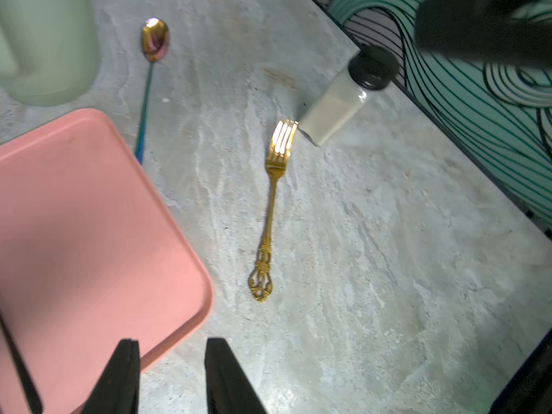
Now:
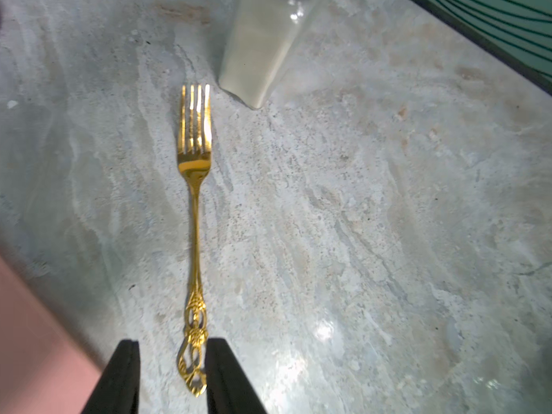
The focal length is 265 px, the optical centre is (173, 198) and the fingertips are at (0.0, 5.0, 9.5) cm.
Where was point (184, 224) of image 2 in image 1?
[264, 201]
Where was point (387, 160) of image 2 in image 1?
[395, 199]
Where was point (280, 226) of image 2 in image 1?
[324, 219]
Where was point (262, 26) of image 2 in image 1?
[342, 98]
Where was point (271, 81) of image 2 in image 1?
[333, 132]
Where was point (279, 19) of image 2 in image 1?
[353, 97]
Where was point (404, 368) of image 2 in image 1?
[389, 324]
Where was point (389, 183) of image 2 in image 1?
[395, 213]
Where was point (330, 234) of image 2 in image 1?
[354, 232]
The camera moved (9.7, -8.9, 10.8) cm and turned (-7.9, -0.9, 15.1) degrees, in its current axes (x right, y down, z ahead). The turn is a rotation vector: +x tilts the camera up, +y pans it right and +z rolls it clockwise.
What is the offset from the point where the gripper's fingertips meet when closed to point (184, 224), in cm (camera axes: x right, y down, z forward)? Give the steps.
In image 1: (264, 201)
Lens distortion: small
With the camera's turn undone = (264, 201) rotated by (7.9, 0.9, -15.1) degrees = (263, 140)
Shift in y = 140 - 224 = -84 px
Pixels from centre = 140 - 198 = -58 px
Depth = (focal length × move down - pixels from centre × move ahead) / shift = (265 × (-8.9) - (-58) × 10.8) / (-84) = (-2358.5 - (-626.4)) / (-84) = -1732.1 / (-84) = 20.6 cm
Right of the camera ≈ 0.9 cm
Down from the camera ≈ 1.8 cm
Offset = (right, down, depth) - fingertips = (0.9, 1.8, 20.6) - (0.0, 5.0, 9.5) = (0.9, -3.2, 11.1) cm
Between the fingers? no
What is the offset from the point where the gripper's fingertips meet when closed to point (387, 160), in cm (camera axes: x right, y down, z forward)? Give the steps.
In image 1: (395, 199)
Lens distortion: small
With the camera's turn undone = (395, 199) rotated by (7.9, 0.9, -15.1) degrees = (395, 101)
Shift in y = 101 - 160 = -59 px
Pixels from centre = 101 - 198 = -97 px
Depth = (focal length × move down - pixels from centre × move ahead) / shift = (265 × (-8.9) - (-97) × 10.8) / (-59) = (-2358.5 - (-1047.6)) / (-59) = -1310.9 / (-59) = 22.2 cm
Right of the camera ≈ 18.0 cm
Down from the camera ≈ -3.0 cm
Offset = (right, down, depth) - fingertips = (18.0, -3.0, 22.2) - (0.0, 5.0, 9.5) = (18.0, -8.0, 12.7) cm
Between the fingers? no
